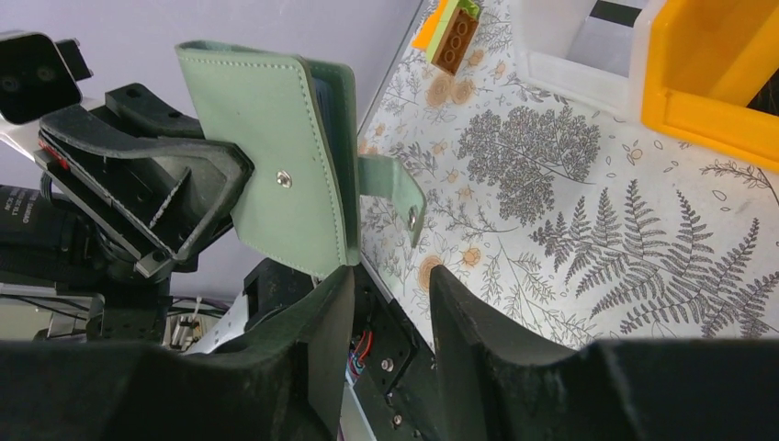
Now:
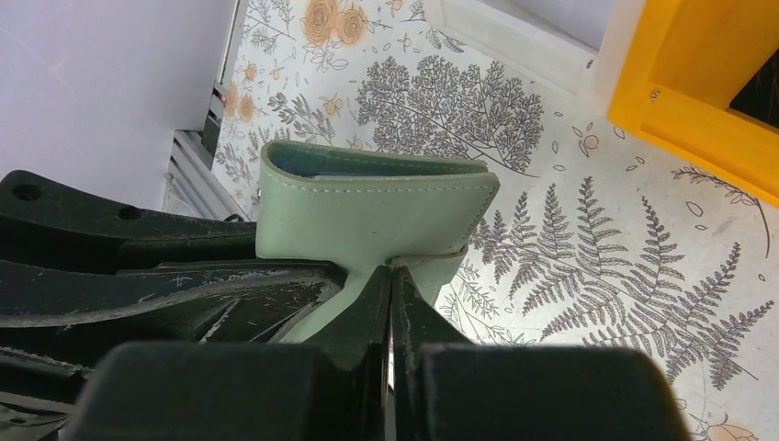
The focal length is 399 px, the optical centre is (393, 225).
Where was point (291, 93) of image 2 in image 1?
[408, 141]
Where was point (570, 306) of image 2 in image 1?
[616, 285]
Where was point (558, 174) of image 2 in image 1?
[610, 180]
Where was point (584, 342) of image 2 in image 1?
[628, 316]
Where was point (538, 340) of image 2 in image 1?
[588, 318]
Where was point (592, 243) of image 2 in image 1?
[636, 230]
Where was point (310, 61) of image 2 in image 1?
[427, 118]
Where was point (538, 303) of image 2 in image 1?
[590, 286]
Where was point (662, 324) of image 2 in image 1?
[697, 293]
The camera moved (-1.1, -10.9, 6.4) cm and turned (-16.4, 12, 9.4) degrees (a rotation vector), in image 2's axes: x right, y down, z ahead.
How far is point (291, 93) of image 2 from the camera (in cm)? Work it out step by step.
In image 1: (408, 141)
Lens distortion: small
With the camera's turn undone = (408, 141) rotated by (16.4, -12, -9.4) degrees = (294, 13)
Parallax in y = 13 - 93 = -80 px
Pixels from centre = 13 - 225 = -212 px
Depth = (focal length × move down - pixels from centre × move ahead) / parallax = (399 × (-10.9) - (-212) × 6.4) / (-80) = (-4349.1 - (-1356.8)) / (-80) = -2992.3 / (-80) = 37.4 cm
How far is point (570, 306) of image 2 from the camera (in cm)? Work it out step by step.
In image 1: (616, 285)
Lens distortion: small
With the camera's turn undone = (616, 285) rotated by (16.4, -12, -9.4) degrees = (515, 142)
Parallax in y = 142 - 306 = -164 px
Pixels from centre = 142 - 225 = -83 px
Depth = (focal length × move down - pixels from centre × move ahead) / parallax = (399 × (-10.9) - (-83) × 6.4) / (-164) = (-4349.1 - (-531.2)) / (-164) = -3817.9 / (-164) = 23.3 cm
